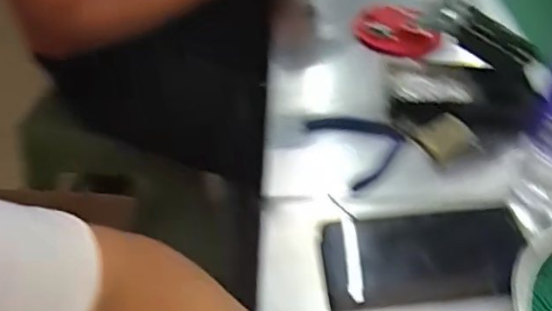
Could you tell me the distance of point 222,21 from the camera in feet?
2.867

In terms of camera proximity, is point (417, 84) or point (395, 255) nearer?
point (395, 255)

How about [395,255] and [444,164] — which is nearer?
[395,255]

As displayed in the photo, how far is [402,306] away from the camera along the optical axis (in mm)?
404

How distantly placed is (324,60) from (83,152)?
641 millimetres

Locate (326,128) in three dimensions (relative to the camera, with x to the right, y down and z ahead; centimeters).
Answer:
(5.4, -2.8, 57.1)

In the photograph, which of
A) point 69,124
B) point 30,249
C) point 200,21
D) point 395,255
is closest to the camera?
point 30,249

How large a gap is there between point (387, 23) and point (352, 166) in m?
0.246

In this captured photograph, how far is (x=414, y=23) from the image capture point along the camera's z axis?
68.2 cm

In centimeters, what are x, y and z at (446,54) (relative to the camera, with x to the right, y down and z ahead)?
(21.5, -12.7, 66.4)

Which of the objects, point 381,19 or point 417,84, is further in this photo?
point 381,19

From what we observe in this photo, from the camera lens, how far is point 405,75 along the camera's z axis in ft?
1.951

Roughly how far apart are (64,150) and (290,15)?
657 millimetres

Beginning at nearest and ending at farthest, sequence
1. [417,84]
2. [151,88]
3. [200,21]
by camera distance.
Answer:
[417,84] → [200,21] → [151,88]

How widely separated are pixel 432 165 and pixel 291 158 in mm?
148

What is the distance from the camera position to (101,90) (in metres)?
1.084

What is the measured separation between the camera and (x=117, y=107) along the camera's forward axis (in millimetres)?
1113

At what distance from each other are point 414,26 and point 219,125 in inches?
17.49

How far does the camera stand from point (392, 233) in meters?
0.435

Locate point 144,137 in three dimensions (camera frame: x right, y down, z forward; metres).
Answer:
(-0.242, -0.036, 1.059)

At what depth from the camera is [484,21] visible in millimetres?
525

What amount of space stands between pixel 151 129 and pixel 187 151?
78mm

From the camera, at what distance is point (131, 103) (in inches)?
41.53
